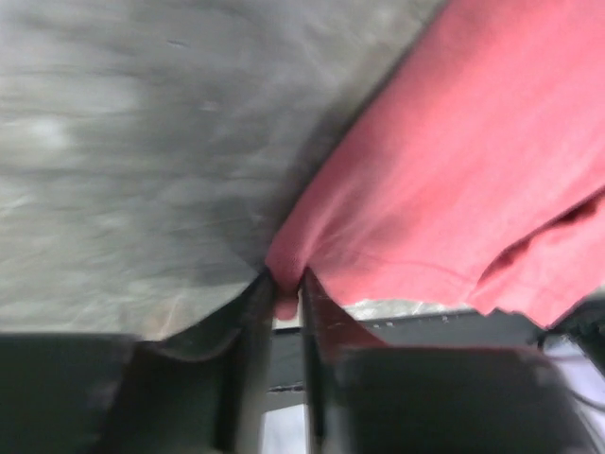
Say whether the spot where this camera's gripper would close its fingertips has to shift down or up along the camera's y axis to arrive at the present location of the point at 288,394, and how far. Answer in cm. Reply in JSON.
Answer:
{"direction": "down", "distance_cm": 10.0}

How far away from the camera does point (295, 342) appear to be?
0.682 ft

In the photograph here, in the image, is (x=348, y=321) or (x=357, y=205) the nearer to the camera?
(x=348, y=321)

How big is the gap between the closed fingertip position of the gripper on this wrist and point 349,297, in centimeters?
4.1

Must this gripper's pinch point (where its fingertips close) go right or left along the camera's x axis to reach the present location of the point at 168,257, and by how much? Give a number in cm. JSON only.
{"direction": "left", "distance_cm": 3.8}

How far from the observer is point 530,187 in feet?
0.48

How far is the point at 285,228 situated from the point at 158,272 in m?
0.05

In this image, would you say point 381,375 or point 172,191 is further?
point 172,191

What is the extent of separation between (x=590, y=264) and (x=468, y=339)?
0.420ft

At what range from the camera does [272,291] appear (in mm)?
141

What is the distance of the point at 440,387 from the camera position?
0.102 ft

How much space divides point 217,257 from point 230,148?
4.7 cm

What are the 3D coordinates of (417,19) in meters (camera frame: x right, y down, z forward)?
(0.027, -0.049, 0.085)

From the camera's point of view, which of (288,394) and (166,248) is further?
(288,394)

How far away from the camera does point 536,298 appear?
0.23m

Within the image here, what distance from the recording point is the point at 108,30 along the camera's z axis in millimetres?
68

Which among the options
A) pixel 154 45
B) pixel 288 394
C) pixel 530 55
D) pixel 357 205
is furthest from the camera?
pixel 288 394

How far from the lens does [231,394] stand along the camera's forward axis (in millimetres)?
66

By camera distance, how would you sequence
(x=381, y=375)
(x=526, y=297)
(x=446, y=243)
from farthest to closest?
(x=526, y=297), (x=446, y=243), (x=381, y=375)

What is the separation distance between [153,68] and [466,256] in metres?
0.16

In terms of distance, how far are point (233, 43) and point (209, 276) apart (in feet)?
0.28

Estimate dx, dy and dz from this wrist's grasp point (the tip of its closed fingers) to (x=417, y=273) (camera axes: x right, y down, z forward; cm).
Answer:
(6.2, 0.4, 3.1)

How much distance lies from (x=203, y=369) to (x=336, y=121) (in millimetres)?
74

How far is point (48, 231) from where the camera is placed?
99mm

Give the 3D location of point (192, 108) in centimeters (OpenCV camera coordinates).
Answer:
(-2.5, -2.8, 8.5)

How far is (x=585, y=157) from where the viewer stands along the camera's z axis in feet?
0.46

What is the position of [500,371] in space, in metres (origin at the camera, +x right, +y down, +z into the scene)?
(0.017, 0.012, 0.032)
